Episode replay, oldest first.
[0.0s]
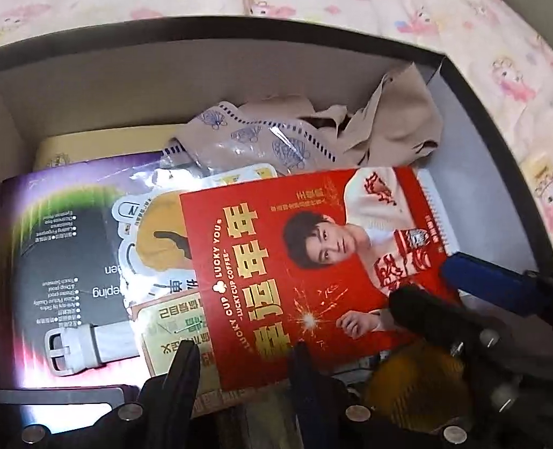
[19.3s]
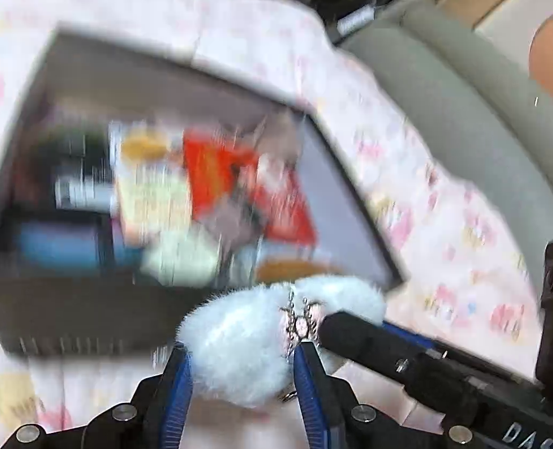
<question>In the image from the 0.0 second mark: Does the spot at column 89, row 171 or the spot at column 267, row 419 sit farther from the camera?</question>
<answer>the spot at column 89, row 171</answer>
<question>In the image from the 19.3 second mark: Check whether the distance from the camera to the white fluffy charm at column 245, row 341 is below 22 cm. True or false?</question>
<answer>true</answer>
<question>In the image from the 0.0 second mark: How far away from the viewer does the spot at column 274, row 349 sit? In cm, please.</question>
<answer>roughly 14.3 cm</answer>
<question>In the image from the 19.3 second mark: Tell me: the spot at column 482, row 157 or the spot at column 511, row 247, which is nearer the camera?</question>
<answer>the spot at column 511, row 247</answer>
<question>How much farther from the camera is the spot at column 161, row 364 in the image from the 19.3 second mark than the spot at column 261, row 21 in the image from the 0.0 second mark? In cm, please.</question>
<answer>3.5 cm</answer>
